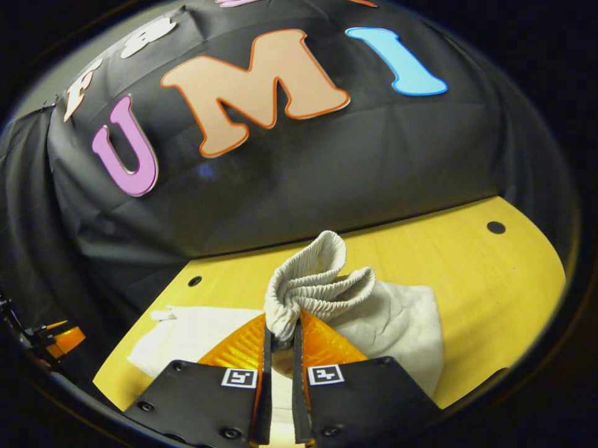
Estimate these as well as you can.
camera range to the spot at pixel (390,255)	438 mm
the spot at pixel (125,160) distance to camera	376 mm
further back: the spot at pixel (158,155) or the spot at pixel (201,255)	the spot at pixel (201,255)
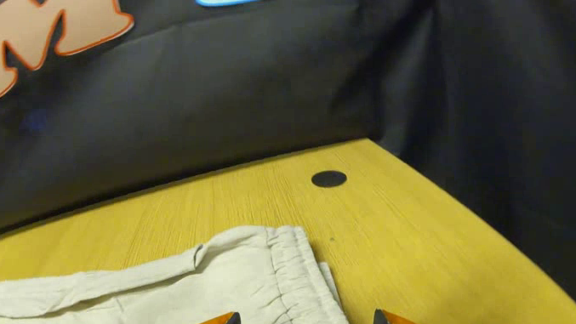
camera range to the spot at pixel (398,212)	368 mm
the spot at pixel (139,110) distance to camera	476 mm
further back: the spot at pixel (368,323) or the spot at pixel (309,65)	the spot at pixel (309,65)
